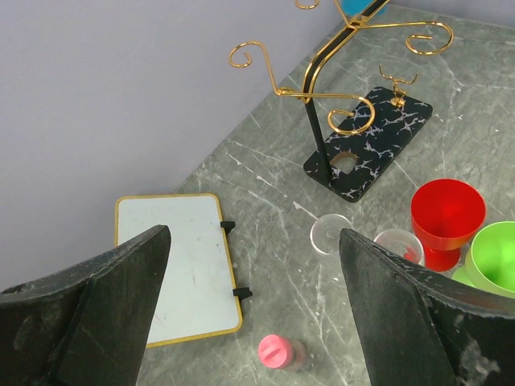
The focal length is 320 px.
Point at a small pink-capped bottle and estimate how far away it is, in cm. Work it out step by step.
Position in the image: (282, 353)
Opposite edges: (278, 368), (286, 339)
Size in pixels = sqrt((286 - 278)^2 + (368 - 339)^2) = 30 px
True size: about 3.8 cm
Depth = focal length * true size / size in pixels = 320 * 3.8 / 30 = 40.5 cm
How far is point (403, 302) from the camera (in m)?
0.09
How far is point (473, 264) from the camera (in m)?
0.35
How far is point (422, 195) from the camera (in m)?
0.42
